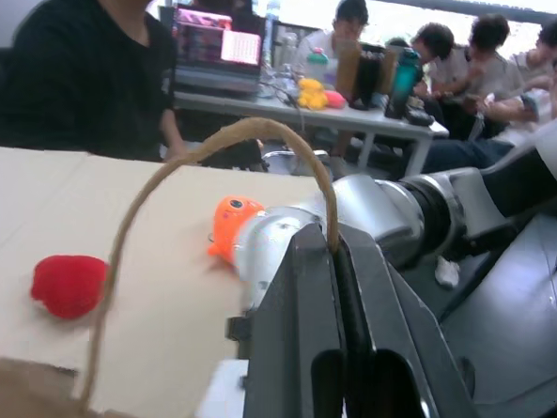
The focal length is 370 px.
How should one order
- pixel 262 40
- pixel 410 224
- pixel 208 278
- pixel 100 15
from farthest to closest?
pixel 262 40
pixel 100 15
pixel 208 278
pixel 410 224

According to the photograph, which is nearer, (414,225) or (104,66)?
(414,225)

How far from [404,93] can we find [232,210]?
2.641 ft

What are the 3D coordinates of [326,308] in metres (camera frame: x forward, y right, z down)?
(0.062, 0.008, 0.017)

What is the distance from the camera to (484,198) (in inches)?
12.21

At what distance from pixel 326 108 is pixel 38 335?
98.2cm

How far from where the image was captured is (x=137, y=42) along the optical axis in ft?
2.80

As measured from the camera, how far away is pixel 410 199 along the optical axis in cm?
27.9

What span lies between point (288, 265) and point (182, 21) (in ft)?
4.39

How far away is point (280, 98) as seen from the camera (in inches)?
46.79

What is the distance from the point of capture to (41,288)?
335 mm

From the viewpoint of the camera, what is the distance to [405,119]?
107.7cm

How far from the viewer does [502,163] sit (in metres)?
0.32

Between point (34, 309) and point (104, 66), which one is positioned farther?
point (104, 66)

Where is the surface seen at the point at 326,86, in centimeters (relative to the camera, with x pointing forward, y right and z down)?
(133.7, 17.5, -44.3)

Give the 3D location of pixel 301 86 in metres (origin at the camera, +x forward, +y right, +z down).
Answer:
(1.172, 0.072, -0.388)

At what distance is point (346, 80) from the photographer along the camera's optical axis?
3.959ft

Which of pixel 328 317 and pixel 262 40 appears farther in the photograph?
pixel 262 40

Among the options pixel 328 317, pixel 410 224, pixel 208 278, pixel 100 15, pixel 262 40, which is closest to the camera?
pixel 328 317

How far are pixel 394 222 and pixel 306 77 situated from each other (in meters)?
1.19

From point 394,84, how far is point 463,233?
867 millimetres

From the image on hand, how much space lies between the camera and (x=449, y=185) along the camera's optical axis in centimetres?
31.0

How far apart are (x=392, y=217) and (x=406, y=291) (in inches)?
7.79
